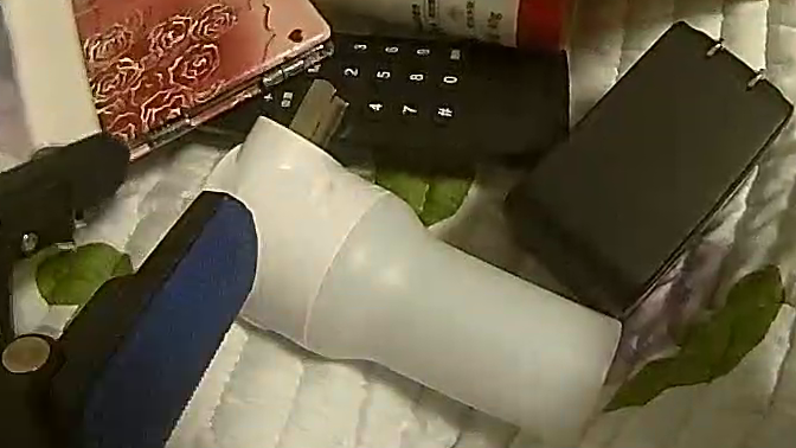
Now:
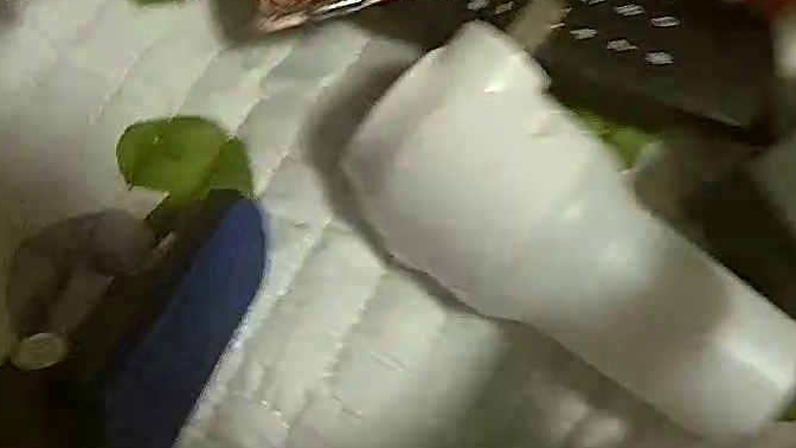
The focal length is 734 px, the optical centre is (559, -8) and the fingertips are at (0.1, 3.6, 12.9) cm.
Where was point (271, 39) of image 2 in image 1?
[141, 170]
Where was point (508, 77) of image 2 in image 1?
[292, 159]
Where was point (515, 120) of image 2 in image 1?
[299, 190]
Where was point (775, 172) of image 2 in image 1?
[549, 187]
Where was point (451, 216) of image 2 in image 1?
[274, 282]
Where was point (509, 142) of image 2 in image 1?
[299, 213]
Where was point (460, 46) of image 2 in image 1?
[250, 143]
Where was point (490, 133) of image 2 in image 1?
[284, 208]
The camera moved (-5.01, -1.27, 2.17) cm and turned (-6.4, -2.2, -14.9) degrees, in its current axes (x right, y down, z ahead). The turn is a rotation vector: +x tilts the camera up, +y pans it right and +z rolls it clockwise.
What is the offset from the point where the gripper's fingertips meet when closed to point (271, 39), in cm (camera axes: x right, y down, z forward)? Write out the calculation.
Match in image 1: (141, 170)
Lens distortion: too large to triangulate
Estimated depth ≈ 16.6 cm
Right of the camera ≈ -6.9 cm
Down from the camera ≈ 1.1 cm
Offset = (right, down, depth) - fingertips = (-6.9, 1.1, 16.6) - (0.1, 3.6, 12.9) = (-7.0, -2.5, 3.7) cm
Between the fingers? no
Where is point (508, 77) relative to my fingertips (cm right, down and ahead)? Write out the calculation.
Match in image 1: (292, 159)
Lens distortion: too large to triangulate
Estimated depth ≈ 13.9 cm
Right of the camera = (x - centre x) * depth / focal length = (508 - 559) * 13.9 / 734 = -1.0 cm
Down from the camera = (y - centre y) * depth / focal length = (77 - (-8)) * 13.9 / 734 = 1.6 cm
Offset = (right, down, depth) - fingertips = (-1.0, 1.6, 13.9) - (0.1, 3.6, 12.9) = (-1.1, -2.0, 1.0) cm
Between the fingers? maybe
